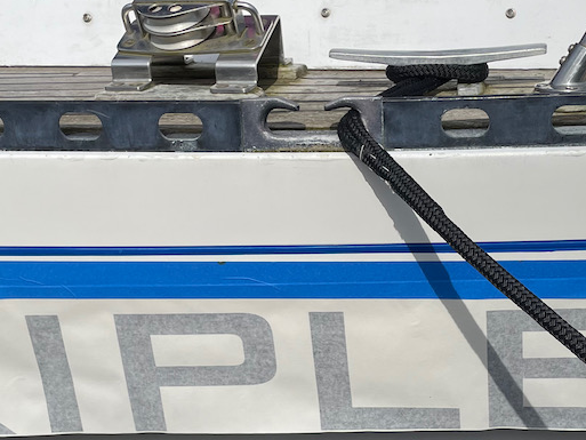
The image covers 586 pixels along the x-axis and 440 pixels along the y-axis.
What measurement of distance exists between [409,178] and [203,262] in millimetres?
506

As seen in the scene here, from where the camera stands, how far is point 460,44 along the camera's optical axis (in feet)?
8.20

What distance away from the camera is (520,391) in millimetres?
2237

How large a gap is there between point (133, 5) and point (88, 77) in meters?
0.27

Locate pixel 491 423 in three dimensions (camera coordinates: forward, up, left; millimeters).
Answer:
(2272, -453, -444)

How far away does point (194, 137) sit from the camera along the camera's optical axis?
2.13 meters

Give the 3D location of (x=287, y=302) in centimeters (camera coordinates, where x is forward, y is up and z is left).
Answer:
(222, -18, 1)

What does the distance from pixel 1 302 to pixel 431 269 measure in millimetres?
938

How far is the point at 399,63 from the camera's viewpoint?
2151 millimetres

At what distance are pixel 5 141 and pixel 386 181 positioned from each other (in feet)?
2.62

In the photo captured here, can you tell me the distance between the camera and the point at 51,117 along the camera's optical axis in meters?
2.15

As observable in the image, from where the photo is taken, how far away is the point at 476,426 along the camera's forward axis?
2.28 metres

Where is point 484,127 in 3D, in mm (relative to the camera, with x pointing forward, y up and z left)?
(2050, 184, -383)

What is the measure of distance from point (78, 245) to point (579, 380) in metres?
1.11

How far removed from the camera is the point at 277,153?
6.92ft

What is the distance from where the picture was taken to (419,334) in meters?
2.21

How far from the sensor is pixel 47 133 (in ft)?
7.10
